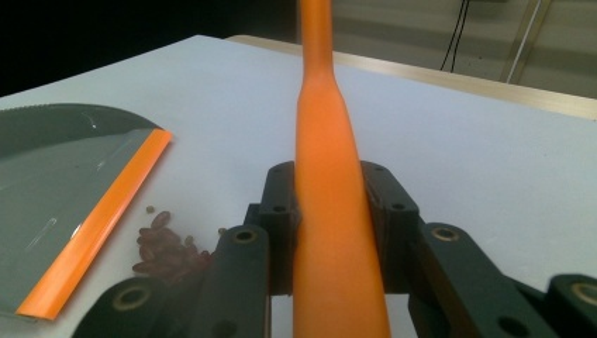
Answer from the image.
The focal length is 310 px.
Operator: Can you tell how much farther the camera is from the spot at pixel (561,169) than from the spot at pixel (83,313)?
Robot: 6.7 cm
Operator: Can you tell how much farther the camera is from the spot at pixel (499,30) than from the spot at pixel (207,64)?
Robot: 69.4 cm
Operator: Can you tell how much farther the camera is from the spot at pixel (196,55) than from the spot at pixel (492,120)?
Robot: 20.1 cm
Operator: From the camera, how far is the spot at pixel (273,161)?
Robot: 25.6 cm
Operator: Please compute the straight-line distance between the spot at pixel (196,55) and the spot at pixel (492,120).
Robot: 42.1 cm
